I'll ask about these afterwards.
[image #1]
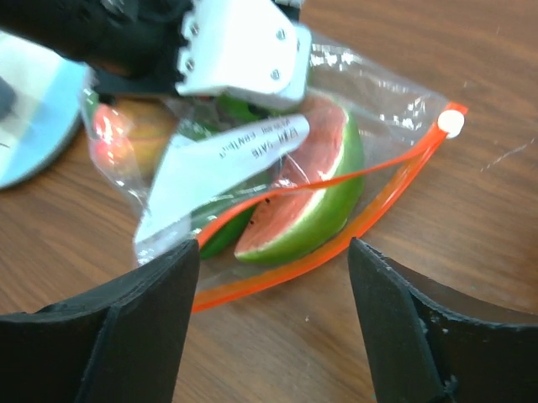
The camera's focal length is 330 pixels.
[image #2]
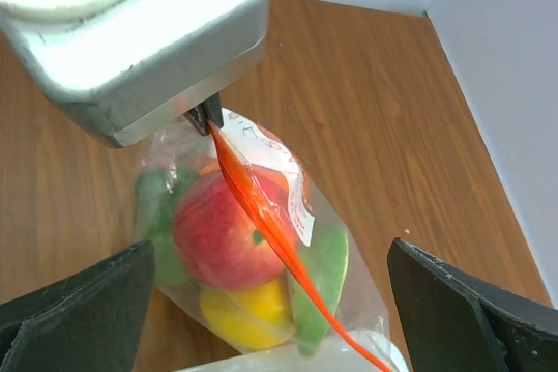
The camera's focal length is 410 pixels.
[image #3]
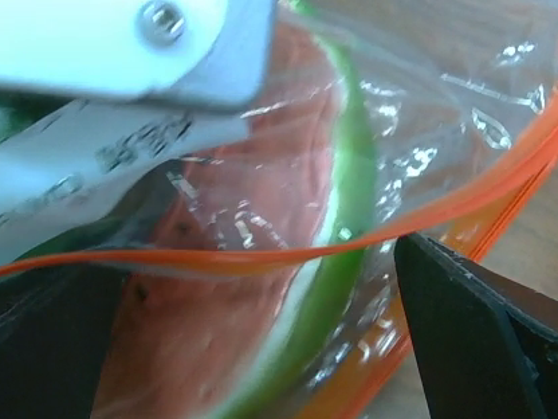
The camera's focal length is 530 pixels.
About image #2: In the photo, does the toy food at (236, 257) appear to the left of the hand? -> Yes
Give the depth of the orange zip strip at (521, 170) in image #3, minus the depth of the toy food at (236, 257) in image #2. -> -2.6 in
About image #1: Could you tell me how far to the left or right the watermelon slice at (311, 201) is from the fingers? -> Right by 1.0 in
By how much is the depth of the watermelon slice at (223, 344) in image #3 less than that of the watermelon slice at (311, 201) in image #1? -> 3.0 in
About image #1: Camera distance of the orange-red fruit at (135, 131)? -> 9.1 in
